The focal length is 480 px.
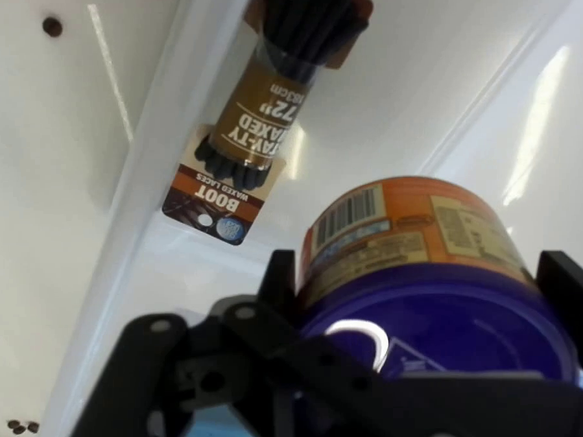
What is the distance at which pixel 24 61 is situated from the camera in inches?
9.05

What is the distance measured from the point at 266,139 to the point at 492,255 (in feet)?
0.414

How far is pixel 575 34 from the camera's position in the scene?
0.223 m

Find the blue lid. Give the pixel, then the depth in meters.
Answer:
(434, 284), 0.122 meters

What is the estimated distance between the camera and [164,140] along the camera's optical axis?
0.838 ft

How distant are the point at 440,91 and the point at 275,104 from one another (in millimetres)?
88

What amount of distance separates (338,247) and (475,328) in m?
0.050

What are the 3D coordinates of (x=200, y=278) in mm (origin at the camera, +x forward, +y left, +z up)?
(319, 60, -40)

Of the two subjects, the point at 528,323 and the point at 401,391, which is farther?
the point at 528,323

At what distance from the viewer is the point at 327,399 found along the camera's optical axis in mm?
81

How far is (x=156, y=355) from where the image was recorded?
0.329ft

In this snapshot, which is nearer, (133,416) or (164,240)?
(133,416)

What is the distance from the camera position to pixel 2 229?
0.293m

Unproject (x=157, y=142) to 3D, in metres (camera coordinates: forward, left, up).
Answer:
(0.256, 0.070, 0.040)

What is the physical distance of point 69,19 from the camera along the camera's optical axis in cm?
21.8

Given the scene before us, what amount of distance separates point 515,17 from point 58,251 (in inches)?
11.32

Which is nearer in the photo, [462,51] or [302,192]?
[462,51]

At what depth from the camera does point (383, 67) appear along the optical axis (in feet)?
0.762
